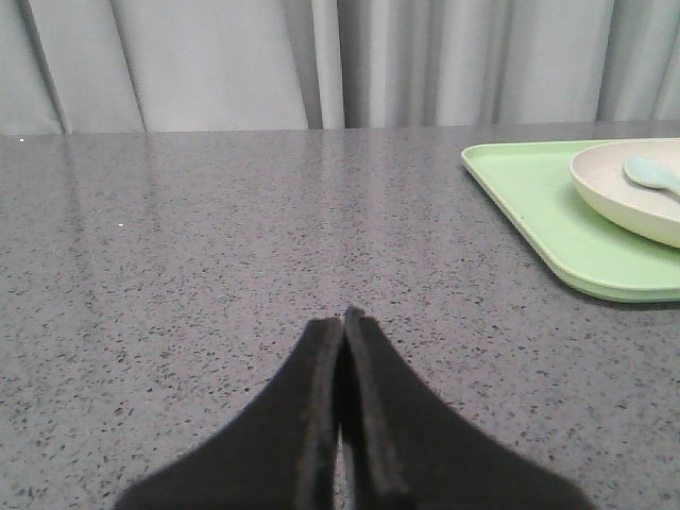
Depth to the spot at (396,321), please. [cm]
26.3 cm

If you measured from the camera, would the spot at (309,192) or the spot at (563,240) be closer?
the spot at (563,240)

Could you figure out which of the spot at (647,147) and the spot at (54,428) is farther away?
the spot at (647,147)

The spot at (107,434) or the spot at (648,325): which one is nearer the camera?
the spot at (107,434)

